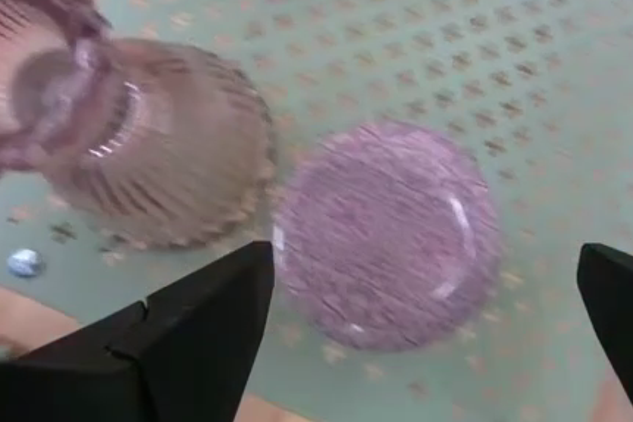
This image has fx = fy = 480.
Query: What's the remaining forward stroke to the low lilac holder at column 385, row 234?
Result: About 1.5 cm.
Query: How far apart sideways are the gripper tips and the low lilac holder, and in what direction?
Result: 1.0 cm to the left.
